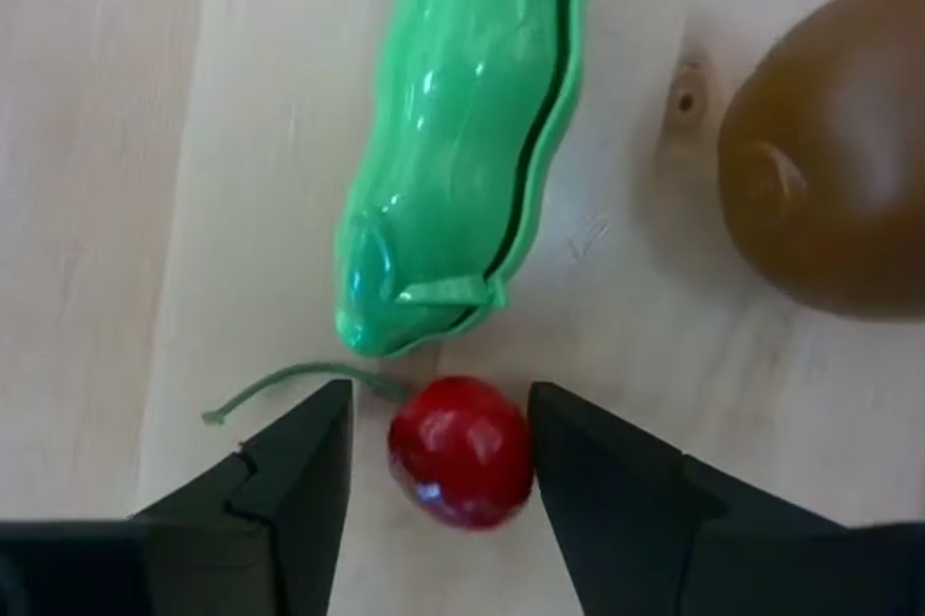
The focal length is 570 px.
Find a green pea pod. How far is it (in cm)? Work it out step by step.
Position in the image: (466, 160)
Edge pixels: (366, 144), (542, 186)
Apparent size = sqrt((542 - 366)^2 + (186 - 144)^2) = 181 px
True size ≈ 2.8 cm
Distance = focal length * true size / apparent size = 570 * 2.8 / 181 = 8.8 cm
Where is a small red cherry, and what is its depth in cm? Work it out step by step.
Position in the image: (460, 450)
Edge pixels: (410, 398), (521, 508)
Apparent size = sqrt((521 - 410)^2 + (508 - 398)^2) = 156 px
True size ≈ 2.7 cm
Distance = focal length * true size / apparent size = 570 * 2.7 / 156 = 9.9 cm
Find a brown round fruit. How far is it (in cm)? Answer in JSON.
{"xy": [852, 151], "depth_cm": 7.1}
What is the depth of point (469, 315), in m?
0.090
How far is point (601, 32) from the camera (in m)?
0.104
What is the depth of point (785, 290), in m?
0.089
